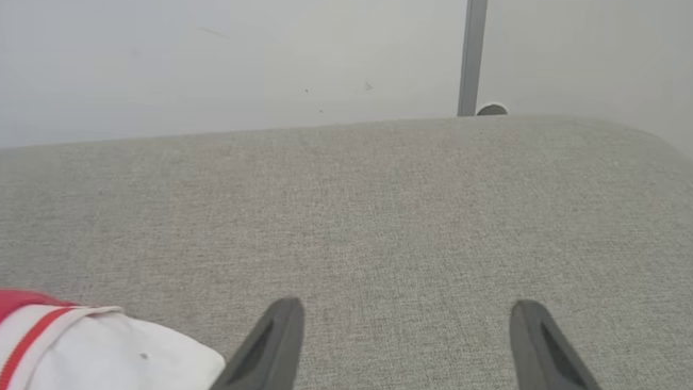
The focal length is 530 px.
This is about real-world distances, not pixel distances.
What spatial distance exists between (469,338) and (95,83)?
1.496 ft

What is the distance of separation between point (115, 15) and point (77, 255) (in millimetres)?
303

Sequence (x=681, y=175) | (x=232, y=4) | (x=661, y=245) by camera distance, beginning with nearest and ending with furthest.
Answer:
1. (x=661, y=245)
2. (x=681, y=175)
3. (x=232, y=4)

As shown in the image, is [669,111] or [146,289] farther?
[669,111]

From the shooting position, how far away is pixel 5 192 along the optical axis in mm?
323

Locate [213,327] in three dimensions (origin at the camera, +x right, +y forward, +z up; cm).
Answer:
(-5.6, 22.9, -5.7)

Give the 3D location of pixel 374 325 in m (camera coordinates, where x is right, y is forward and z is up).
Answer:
(0.012, 0.227, -0.057)

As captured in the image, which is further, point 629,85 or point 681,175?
point 629,85

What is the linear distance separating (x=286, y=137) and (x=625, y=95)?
0.487 m

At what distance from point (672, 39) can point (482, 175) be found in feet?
1.477

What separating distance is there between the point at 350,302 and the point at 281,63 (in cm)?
35.3

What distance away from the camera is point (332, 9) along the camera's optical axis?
0.510 m

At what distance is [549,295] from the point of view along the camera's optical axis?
23.9 centimetres

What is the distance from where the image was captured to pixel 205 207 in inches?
11.85

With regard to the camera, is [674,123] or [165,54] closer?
[165,54]

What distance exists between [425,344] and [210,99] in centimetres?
40.5

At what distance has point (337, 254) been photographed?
0.265 m

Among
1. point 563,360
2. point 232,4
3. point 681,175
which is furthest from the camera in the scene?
point 232,4

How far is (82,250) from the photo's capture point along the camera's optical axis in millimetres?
272

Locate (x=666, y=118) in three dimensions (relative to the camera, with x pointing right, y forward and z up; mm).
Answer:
(427, 665, 102)

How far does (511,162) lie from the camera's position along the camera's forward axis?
341mm

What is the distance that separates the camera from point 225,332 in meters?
0.227

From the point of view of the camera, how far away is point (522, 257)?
0.859 ft
